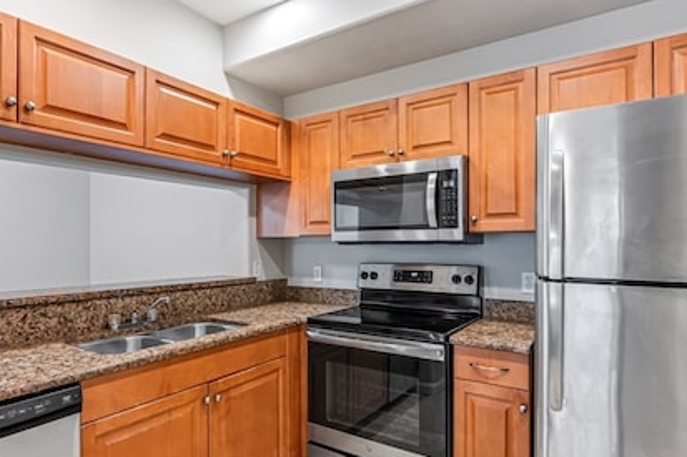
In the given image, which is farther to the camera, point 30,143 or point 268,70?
point 268,70

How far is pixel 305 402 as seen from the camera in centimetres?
237

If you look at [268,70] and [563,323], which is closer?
[563,323]

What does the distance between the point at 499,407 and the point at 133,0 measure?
103 inches

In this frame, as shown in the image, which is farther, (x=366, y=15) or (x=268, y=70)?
(x=268, y=70)

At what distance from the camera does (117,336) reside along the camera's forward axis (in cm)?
199

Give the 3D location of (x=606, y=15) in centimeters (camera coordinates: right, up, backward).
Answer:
(123, 101, -220)

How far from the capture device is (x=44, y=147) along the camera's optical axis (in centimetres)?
188

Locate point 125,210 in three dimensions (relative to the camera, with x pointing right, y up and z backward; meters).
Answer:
(-1.19, 0.10, -2.28)

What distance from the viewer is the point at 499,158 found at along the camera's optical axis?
2240 mm

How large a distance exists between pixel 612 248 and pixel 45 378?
1.80m

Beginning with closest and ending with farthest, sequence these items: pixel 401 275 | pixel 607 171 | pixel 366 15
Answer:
1. pixel 607 171
2. pixel 366 15
3. pixel 401 275

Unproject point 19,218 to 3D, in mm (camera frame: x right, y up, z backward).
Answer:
(-1440, 43, -1820)

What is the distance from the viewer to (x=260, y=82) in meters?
2.89

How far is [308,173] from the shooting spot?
2844 mm

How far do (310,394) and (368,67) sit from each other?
197 centimetres

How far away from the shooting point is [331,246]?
10.0ft

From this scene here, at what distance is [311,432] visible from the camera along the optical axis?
7.61 feet

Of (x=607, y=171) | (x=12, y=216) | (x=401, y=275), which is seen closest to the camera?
(x=607, y=171)

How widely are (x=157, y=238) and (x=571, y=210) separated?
2.06m

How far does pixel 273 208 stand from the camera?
3.00 meters

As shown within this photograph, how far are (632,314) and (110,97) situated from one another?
2107 mm

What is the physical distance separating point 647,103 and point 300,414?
6.79 feet
